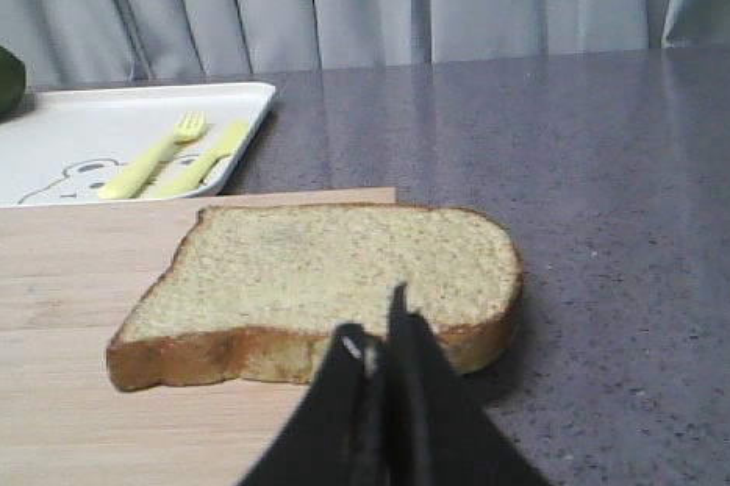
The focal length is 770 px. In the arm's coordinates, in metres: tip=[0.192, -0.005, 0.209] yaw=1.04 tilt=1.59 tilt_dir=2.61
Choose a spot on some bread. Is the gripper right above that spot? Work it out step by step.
Bread: at (260, 283)
Spot straight below the gripper: below the image
Error right in the image ≈ -0.052 m
Error up in the image ≈ 0.161 m
Image right, in the arm's axes = (cos(yaw), sin(yaw)) = (cos(1.04), sin(1.04)) = (0.506, 0.862)
Image up, in the arm's axes = (-sin(yaw), cos(yaw)) = (-0.862, 0.506)
Move = error right × image right + error up × image up = -0.052 × (0.506, 0.862) + 0.161 × (-0.862, 0.506) = (-0.165, 0.037) m
New position = tip + move = (0.192, -0.005) + (-0.165, 0.037) = (0.027, 0.032) m
Distance to move = √((-0.165)² + 0.037²) = 0.169 m
Lined up (within 0.02 m)? 0.169 ≥ 0.02, so no
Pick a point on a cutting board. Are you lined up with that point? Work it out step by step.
Cutting board: at (10, 452)
Spot straight below the gripper: below the image
Error right in the image ≈ -0.123 m
Error up in the image ≈ 0.097 m
Image right, in the arm's axes = (cos(yaw), sin(yaw)) = (cos(1.04), sin(1.04)) = (0.506, 0.862)
Image up, in the arm's axes = (-sin(yaw), cos(yaw)) = (-0.862, 0.506)
Move = error right × image right + error up × image up = -0.123 × (0.506, 0.862) + 0.097 × (-0.862, 0.506) = (-0.146, -0.057) m
New position = tip + move = (0.192, -0.005) + (-0.146, -0.057) = (0.046, -0.062) m
Distance to move = √((-0.146)² + (-0.057)²) = 0.157 m
Lined up (within 0.02 m)? 0.157 ≥ 0.02, so no
